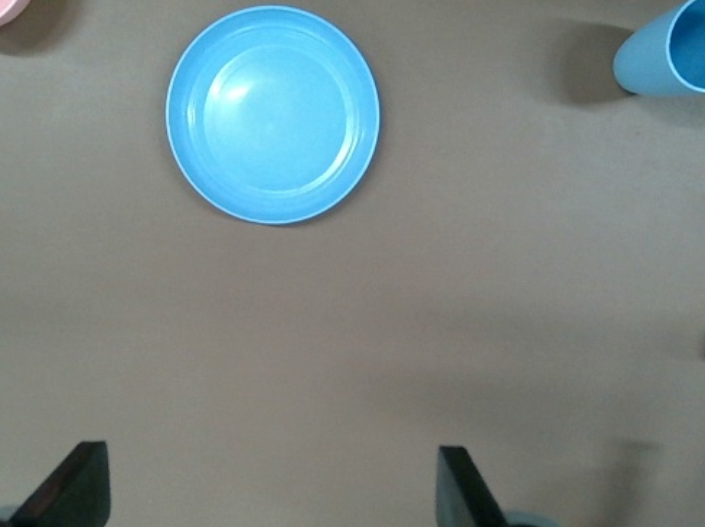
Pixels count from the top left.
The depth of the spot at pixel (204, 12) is 51.5 cm.
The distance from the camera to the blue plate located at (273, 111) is 52.9 cm.
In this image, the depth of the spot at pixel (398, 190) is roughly 55.6 cm.
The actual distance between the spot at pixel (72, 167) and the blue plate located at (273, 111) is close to 20.6 cm.
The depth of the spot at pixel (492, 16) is 53.4 cm.
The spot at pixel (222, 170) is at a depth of 53.3 cm.
